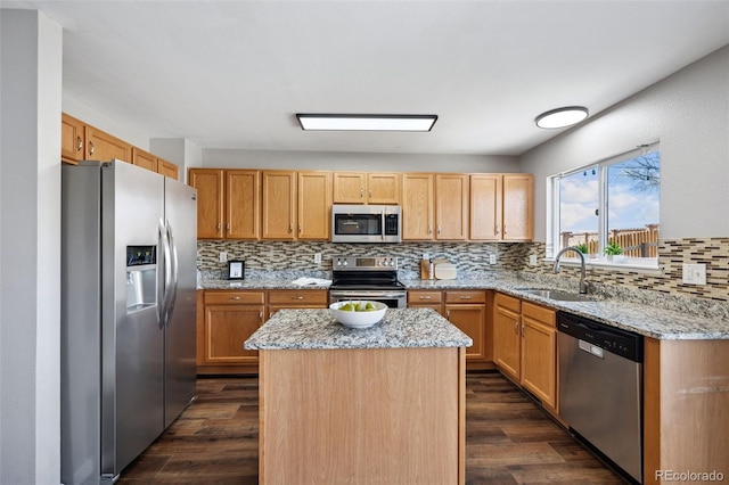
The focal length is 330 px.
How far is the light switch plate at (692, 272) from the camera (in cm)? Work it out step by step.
Endpoints: (681, 274), (706, 274)
Actual size ~ 15.0 cm
Size in pixels = 706 - 681 = 25 px
Depth = focal length * actual size / size in pixels = 330 * 15.0 / 25 = 198.0 cm
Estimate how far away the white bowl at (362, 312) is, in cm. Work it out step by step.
Endpoints: (329, 309), (387, 309)
Actual size ~ 29.0 cm
Size in pixels = 387 - 329 = 58 px
Depth = focal length * actual size / size in pixels = 330 * 29.0 / 58 = 165.0 cm
